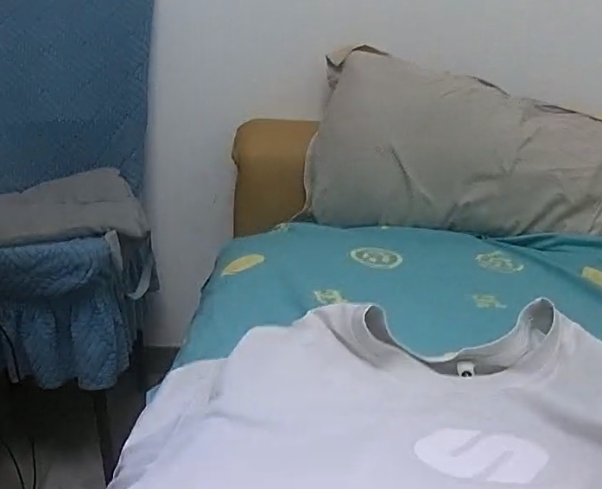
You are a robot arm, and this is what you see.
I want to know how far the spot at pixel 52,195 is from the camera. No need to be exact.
113 cm from the camera.

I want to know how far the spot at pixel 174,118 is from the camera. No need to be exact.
130 cm from the camera.

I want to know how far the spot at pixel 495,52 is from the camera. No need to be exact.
125 cm from the camera.

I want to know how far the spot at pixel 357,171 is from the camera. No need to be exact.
111 cm from the camera.

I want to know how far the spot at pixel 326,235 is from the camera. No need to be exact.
105 cm from the camera.

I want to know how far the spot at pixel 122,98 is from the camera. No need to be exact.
124 cm from the camera.

